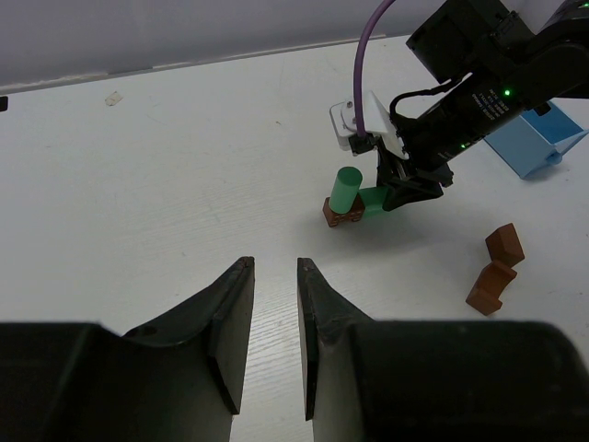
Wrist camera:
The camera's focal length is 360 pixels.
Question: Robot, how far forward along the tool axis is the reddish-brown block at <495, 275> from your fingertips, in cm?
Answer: 15.0cm

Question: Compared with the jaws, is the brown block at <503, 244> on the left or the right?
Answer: right

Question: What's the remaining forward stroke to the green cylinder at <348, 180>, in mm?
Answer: 218mm

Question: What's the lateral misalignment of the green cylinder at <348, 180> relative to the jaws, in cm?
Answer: 7.3cm right

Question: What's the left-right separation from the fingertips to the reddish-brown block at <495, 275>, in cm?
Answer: 25.9cm right

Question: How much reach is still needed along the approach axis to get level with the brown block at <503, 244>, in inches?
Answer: 7.4in

